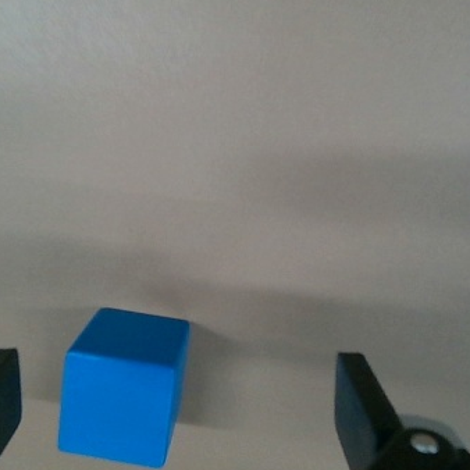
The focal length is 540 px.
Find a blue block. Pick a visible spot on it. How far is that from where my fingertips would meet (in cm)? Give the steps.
Where the fingertips would meet: pixel (183, 366), depth ≈ 16.4 cm
Blue block: pixel (123, 385), depth ≈ 22.5 cm
Forward = object depth − fingertip depth = 22.5 − 16.4 = 6.1 cm
Right of the fingertips ≈ -3.0 cm
Down from the fingertips ≈ 3.1 cm
Total distance = √(forward² + right² + down²) = √(6.1² + (-3.0)² + 3.1²) = 7.5 cm
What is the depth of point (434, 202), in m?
0.251
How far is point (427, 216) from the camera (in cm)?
25.2
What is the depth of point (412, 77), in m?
0.243
